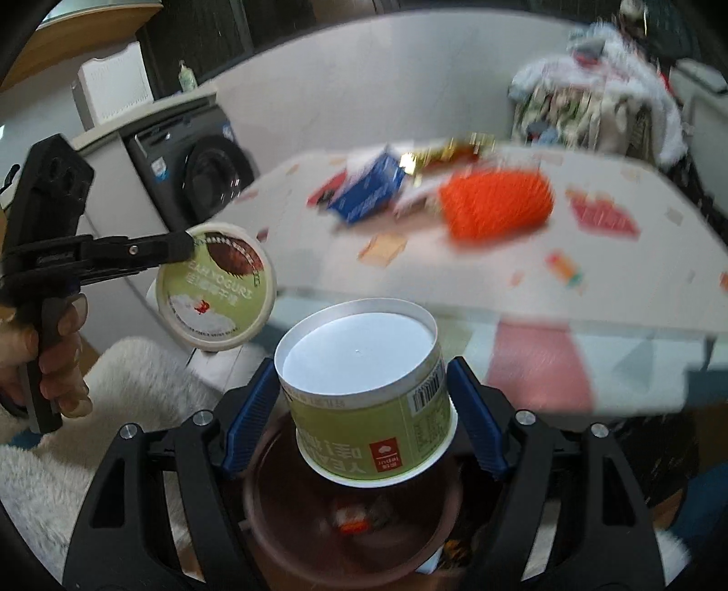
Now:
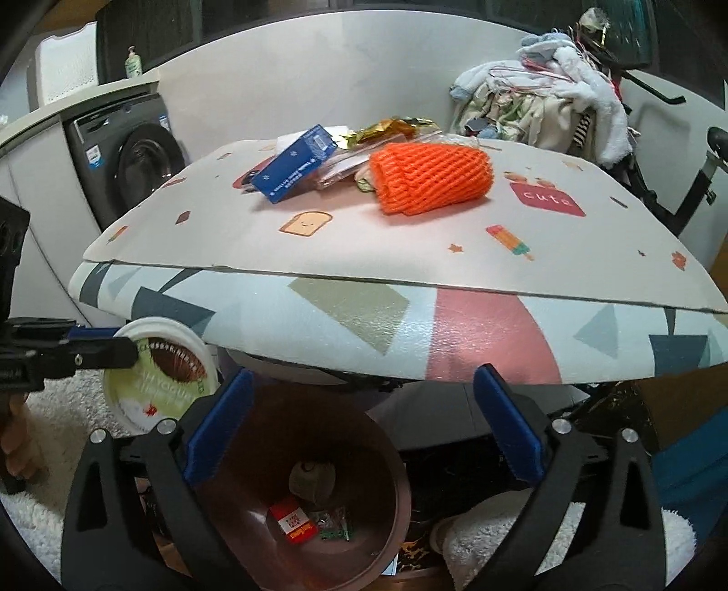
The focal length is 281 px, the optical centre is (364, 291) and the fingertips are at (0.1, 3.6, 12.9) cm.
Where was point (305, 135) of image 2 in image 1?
[375, 167]
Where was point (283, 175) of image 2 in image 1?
[357, 201]
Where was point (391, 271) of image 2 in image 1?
[458, 303]
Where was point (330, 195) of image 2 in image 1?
[403, 220]
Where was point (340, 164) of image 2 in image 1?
[410, 194]
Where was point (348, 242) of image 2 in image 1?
[421, 271]
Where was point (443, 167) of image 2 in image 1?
[505, 197]
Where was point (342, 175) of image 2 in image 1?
[413, 205]
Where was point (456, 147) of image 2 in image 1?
[517, 174]
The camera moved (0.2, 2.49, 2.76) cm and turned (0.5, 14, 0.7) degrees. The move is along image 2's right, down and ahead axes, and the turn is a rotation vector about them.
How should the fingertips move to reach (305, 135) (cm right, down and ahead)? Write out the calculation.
In image 1: (375, 167)
Lens distortion: too large to triangulate
Estimated depth ≈ 25.2 cm
Right of the camera ≈ -6.1 cm
Down from the camera ≈ -16.1 cm
From the fingertips = (right, down, depth) − fingertips = (-6.1, -16.1, 25.2) − (0.1, 3.6, 12.9) = (-6.2, -19.7, 12.3) cm
Between the fingers? no
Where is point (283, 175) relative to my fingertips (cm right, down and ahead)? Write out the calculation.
In image 1: (357, 201)
Lens distortion: too large to triangulate
Estimated depth ≈ 27.0 cm
Right of the camera ≈ -8.6 cm
Down from the camera ≈ -12.3 cm
From the fingertips = (right, down, depth) − fingertips = (-8.6, -12.3, 27.0) − (0.1, 3.6, 12.9) = (-8.7, -15.9, 14.1) cm
Between the fingers? no
